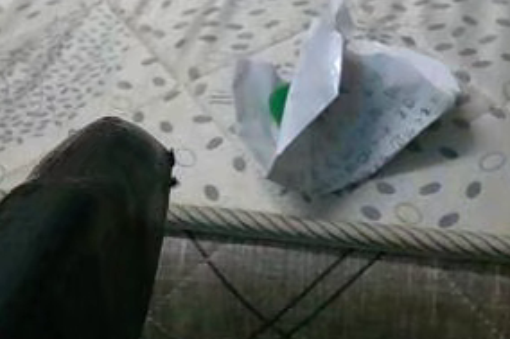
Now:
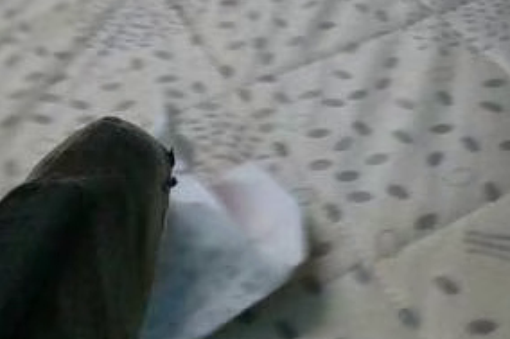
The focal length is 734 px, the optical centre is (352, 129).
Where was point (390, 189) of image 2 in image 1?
[504, 56]
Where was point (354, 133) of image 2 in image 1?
[464, 24]
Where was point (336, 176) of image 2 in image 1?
[459, 53]
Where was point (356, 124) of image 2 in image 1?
[464, 18]
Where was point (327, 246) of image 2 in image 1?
[466, 98]
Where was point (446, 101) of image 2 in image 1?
out of view
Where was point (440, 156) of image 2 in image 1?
out of view
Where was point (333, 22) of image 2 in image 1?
out of view
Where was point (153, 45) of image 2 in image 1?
out of view
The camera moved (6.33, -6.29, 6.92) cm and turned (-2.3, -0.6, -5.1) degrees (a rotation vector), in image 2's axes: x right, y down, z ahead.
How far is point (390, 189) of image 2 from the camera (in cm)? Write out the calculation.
Same point in image 1: (504, 56)
Lens distortion: small
Without the rotation = (504, 56) rotated by (2.3, 0.6, 5.1) degrees = (520, 40)
Parallax in y = 40 − 189 = -149 px
Pixels from centre = 40 − 129 = -89 px
Depth = (focal length × move down − pixels from centre × move ahead) ÷ parallax = (734 × (-6.29) − (-89) × 6.92) ÷ (-149) = (-4616.86 − (-615.88)) ÷ (-149) = -4000.98 ÷ (-149) = 26.9 cm
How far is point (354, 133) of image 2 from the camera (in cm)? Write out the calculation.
Same point in image 1: (464, 24)
Lens distortion: small
Without the rotation = (464, 24) rotated by (2.3, 0.6, 5.1) degrees = (483, 4)
Parallax in x = 483 − 354 = 129 px
Pixels from centre = 483 − 352 = 131 px
Depth = (focal length × move right − pixels from centre × move ahead) ÷ parallax = (734 × 6.33 − 131 × 6.92) ÷ 129 = (4646.22 − 906.52) ÷ 129 = 3739.7 ÷ 129 = 29.0 cm
